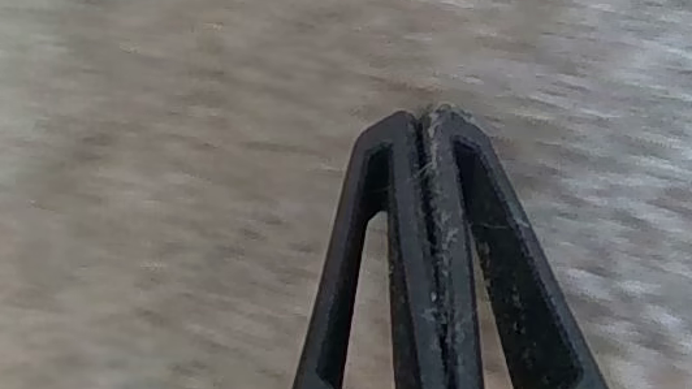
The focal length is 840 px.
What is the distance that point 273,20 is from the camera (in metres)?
0.15

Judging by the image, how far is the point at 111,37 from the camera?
0.533 ft

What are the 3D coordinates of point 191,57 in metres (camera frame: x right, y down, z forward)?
(-0.029, -0.026, 0.157)

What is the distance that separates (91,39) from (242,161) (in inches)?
1.57

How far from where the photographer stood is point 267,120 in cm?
15.3

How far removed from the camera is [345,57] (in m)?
0.15

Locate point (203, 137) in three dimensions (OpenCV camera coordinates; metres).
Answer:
(-0.027, -0.011, 0.159)

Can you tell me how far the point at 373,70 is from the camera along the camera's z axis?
145 millimetres

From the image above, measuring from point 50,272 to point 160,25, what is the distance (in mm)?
62

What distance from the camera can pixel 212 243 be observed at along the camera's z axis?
0.533ft

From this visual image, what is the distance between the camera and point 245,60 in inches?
6.01

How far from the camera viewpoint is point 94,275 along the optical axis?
177mm

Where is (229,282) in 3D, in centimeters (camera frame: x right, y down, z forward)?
(-2.3, 1.7, 16.2)

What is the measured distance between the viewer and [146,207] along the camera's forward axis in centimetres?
16.7
